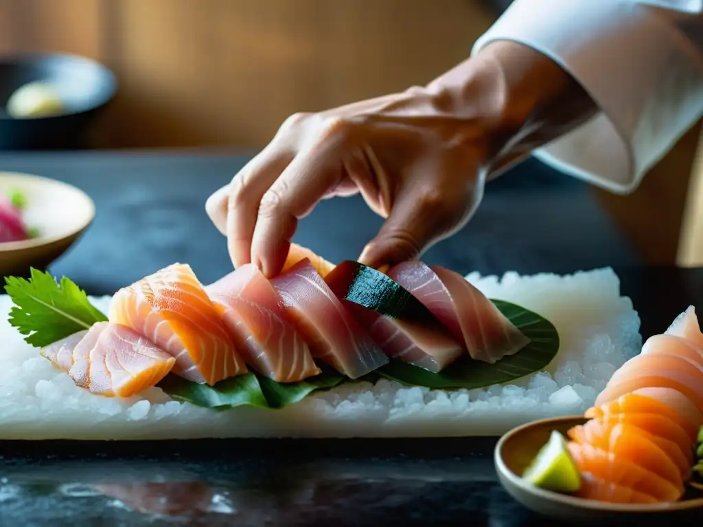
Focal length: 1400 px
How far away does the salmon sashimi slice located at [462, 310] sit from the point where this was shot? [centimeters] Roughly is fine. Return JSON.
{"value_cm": 79}
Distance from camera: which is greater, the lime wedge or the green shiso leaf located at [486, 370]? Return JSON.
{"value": "green shiso leaf"}
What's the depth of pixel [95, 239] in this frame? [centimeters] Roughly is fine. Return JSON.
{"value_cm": 101}
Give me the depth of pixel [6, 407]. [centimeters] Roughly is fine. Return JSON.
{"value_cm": 75}
